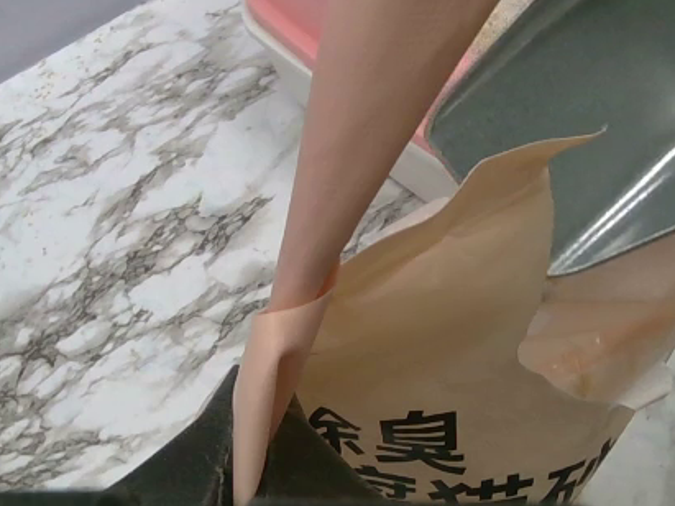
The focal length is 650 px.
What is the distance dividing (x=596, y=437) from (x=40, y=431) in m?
0.343

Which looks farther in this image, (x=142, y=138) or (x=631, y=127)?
(x=142, y=138)

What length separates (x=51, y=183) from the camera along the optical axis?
52.7cm

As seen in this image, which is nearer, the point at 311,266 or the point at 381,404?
the point at 311,266

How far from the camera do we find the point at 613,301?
0.209 m

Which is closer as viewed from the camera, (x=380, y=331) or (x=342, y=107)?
(x=342, y=107)

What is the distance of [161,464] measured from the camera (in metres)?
0.087

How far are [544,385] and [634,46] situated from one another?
8.5 cm

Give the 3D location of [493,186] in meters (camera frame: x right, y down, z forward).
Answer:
(0.027, -0.012, 0.118)

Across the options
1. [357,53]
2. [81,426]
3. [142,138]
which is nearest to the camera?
[357,53]

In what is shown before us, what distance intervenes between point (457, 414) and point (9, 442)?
0.342 m

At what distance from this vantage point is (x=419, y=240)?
0.411 ft

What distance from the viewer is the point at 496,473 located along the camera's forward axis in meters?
0.165

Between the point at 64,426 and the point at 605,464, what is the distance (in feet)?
1.033

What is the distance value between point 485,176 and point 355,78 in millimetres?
51

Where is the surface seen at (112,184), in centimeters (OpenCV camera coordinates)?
(-18.3, -5.5, 51.5)

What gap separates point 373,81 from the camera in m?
0.071

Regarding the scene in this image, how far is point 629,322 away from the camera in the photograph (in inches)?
8.20

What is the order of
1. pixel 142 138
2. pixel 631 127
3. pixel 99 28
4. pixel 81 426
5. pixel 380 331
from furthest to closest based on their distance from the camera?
pixel 99 28, pixel 142 138, pixel 81 426, pixel 631 127, pixel 380 331

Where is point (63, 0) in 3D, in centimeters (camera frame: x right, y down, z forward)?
(-27.4, -25.1, 63.9)

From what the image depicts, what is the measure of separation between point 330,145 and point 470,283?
61 millimetres

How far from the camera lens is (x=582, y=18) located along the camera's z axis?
0.549 ft

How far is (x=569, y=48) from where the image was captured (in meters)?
0.169
